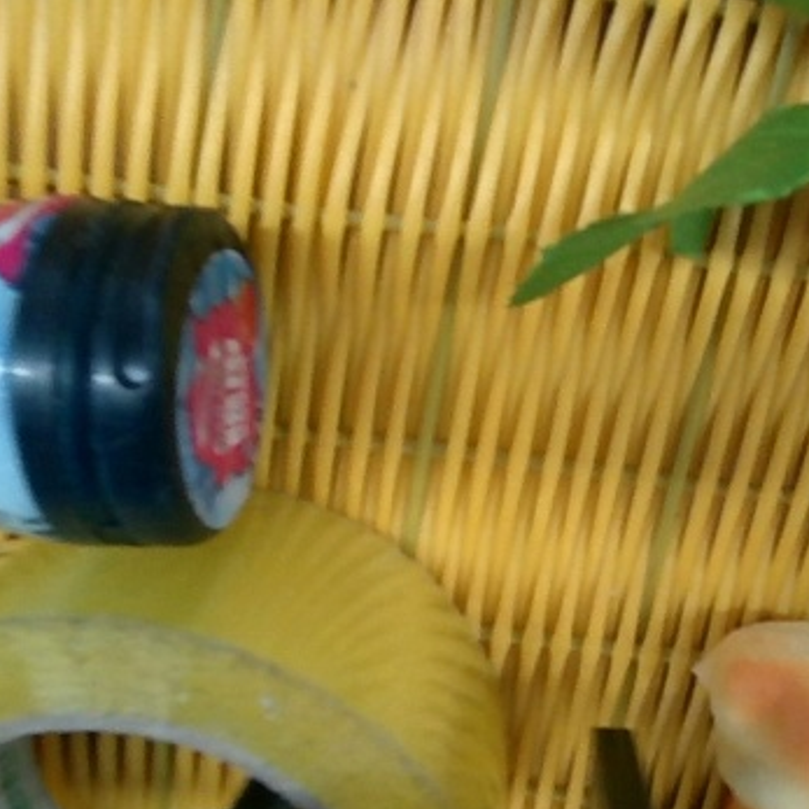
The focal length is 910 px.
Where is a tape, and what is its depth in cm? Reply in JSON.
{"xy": [290, 649], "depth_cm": 12.2}
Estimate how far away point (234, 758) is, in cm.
11.9
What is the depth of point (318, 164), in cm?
13.9
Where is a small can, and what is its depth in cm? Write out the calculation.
Location: (36, 364)
Opposite edges: (16, 529), (19, 203)
Apparent size = sqrt((19 - 16)^2 + (529 - 203)^2) = 326 px
Actual size ≈ 4.1 cm
Depth = focal length * actual size / apparent size = 910 * 4.1 / 326 = 11.4 cm
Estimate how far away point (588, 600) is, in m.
0.17
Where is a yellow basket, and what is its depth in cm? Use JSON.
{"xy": [409, 82], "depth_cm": 13.7}
